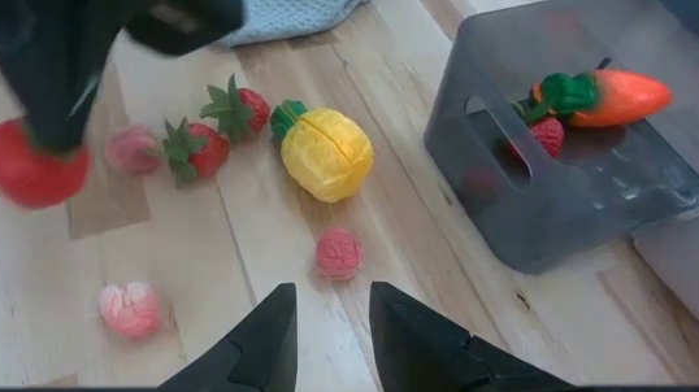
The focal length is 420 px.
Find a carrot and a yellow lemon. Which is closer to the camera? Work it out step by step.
Carrot: at (604, 90), depth ≈ 28.1 cm
Yellow lemon: at (326, 153), depth ≈ 23.2 cm
Comparison: 23.2 < 28.1
Answer: yellow lemon
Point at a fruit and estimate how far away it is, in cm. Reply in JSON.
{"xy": [31, 170], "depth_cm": 15.7}
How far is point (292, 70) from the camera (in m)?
0.318
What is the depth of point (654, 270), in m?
0.257
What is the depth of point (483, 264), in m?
0.254
